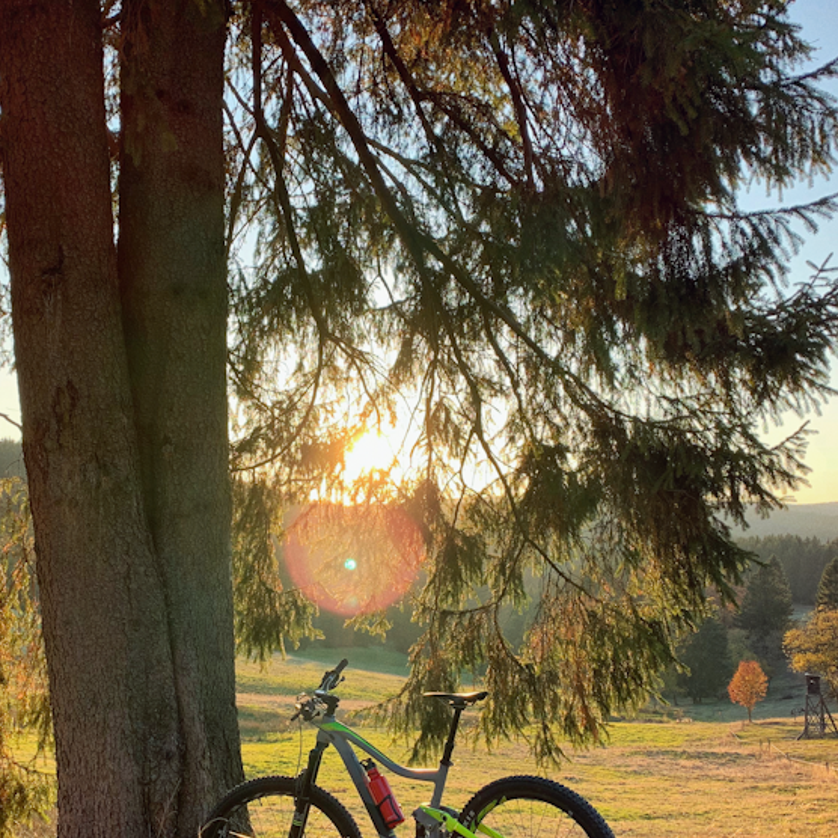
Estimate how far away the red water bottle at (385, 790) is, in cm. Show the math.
Edges: (365, 761), (397, 825)
Actual size ~ 33.0 cm
Apparent size = sqrt((397 - 365)**2 + (825 - 761)**2) = 72 px
Focal length ~ 880 px
Depth = focal length * actual size / apparent size = 880 * 33.0 / 72 = 403.3 cm
